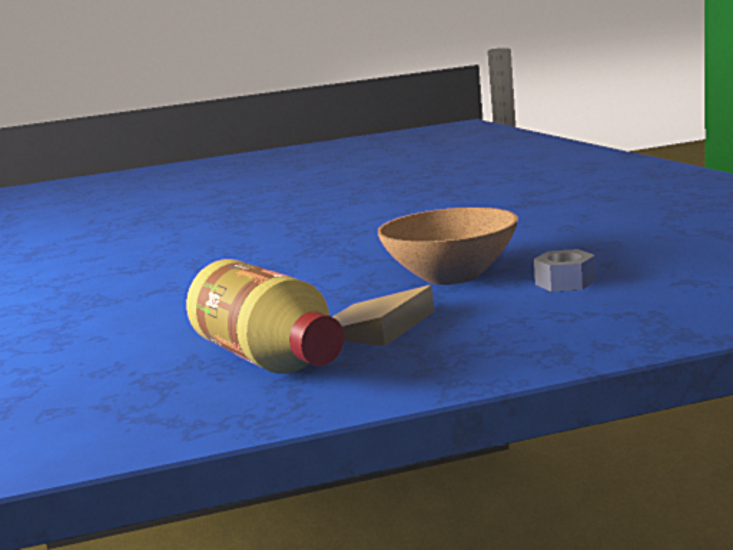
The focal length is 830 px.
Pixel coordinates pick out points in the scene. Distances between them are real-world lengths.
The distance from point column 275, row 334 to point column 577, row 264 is 24 centimetres.
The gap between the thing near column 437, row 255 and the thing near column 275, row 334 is 11 centimetres.
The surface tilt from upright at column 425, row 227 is 28 degrees.
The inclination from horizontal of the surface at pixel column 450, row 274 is 44 degrees.
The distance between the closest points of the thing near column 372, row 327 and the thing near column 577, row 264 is 9 centimetres.
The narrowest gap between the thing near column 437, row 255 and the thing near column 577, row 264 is 3 centimetres.
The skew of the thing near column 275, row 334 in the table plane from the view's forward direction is 34 degrees.
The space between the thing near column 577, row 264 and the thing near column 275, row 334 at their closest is 18 centimetres.
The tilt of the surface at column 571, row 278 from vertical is 0 degrees.
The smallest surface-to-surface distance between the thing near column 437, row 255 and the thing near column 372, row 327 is 3 centimetres.
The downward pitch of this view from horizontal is 16 degrees.
